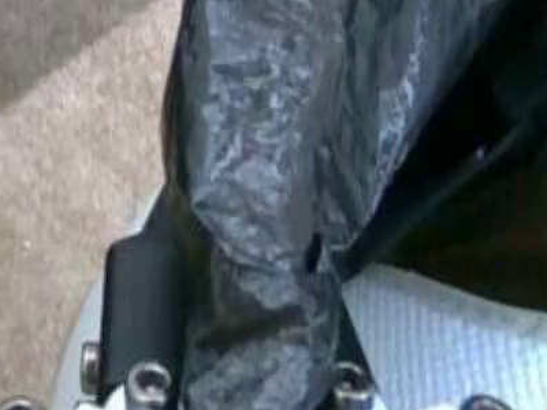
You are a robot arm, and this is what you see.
### Relative to the camera, is the point at (71, 291) farther off than the point at (115, 399)?
Yes

### Relative to the camera, is the point at (337, 394) farther off than the point at (410, 18)?
No

### Relative to the camera, is the point at (300, 309) farther off than the point at (17, 21)?
No

### Let me know the depth of the point at (90, 90). Roughly is fine.
0.57 m

